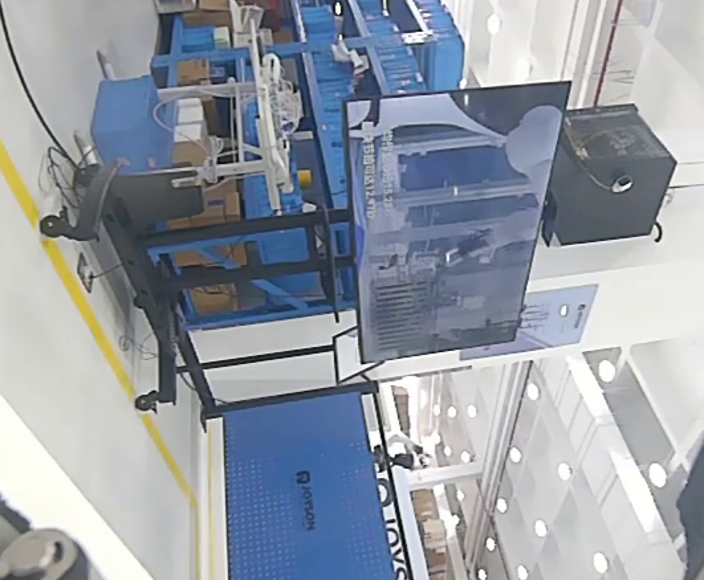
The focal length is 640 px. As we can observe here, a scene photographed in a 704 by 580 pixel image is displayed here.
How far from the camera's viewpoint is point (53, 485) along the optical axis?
0.55m

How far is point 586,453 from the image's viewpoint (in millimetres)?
6011

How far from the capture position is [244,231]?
2708mm

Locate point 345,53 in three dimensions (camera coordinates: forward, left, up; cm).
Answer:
(414.0, 3.3, 144.9)

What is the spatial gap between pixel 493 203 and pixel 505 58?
392.4 cm

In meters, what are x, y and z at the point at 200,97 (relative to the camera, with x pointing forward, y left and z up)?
(3.302, 0.729, 0.929)

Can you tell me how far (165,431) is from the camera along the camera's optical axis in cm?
314.9

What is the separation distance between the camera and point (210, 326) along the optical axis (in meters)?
3.46

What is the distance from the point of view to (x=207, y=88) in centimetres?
327.7

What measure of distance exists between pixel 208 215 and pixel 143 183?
36.8 cm

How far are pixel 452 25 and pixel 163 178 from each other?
2571mm

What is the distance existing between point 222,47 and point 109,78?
1262 mm

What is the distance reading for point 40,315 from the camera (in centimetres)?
205.7

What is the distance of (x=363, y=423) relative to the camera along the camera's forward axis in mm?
3876

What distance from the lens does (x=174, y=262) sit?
2.96 meters

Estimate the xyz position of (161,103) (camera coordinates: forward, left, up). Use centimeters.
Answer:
(314.0, 87.5, 85.1)

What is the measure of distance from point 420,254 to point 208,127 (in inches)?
57.94
